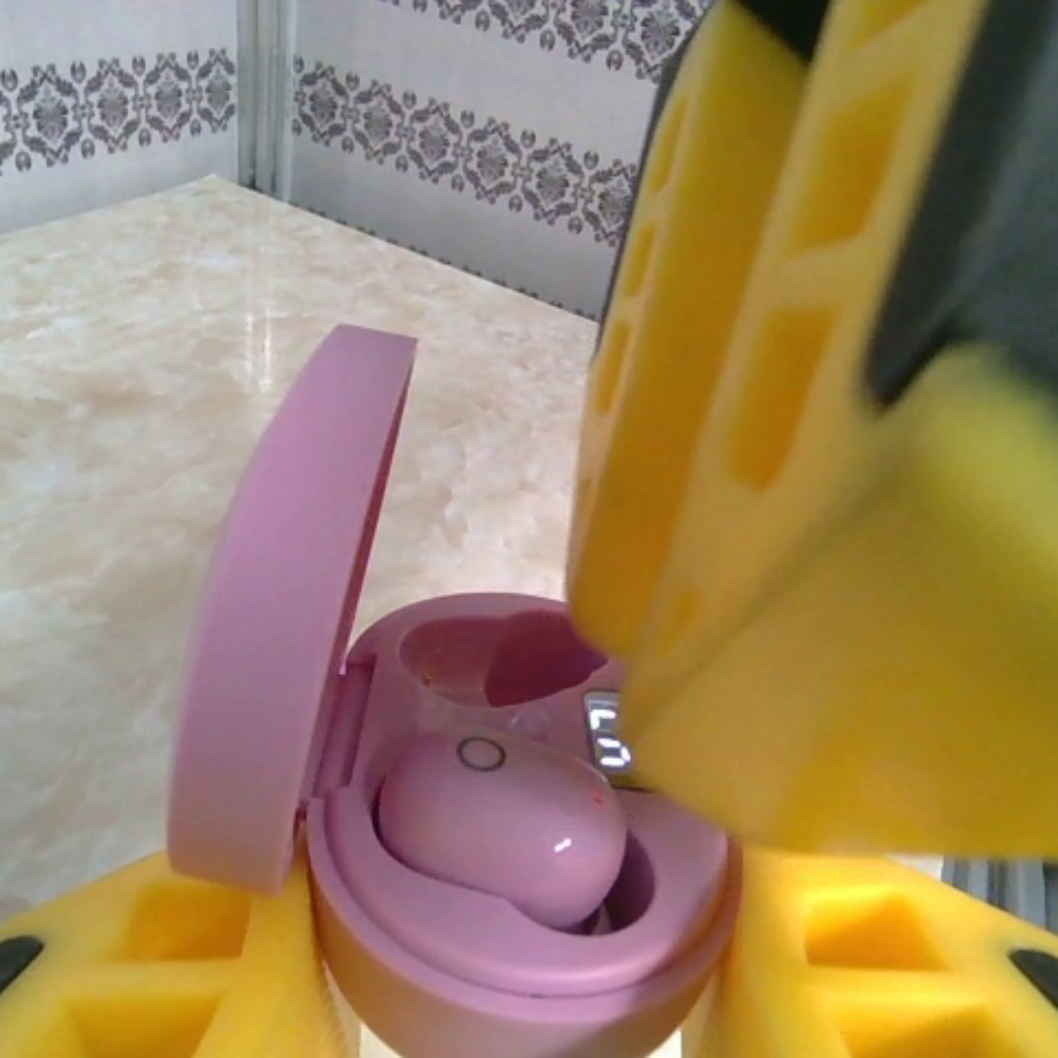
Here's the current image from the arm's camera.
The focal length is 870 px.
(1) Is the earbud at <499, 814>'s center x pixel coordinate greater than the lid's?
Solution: Yes
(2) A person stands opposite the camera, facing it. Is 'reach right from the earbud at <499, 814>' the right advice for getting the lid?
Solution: Yes
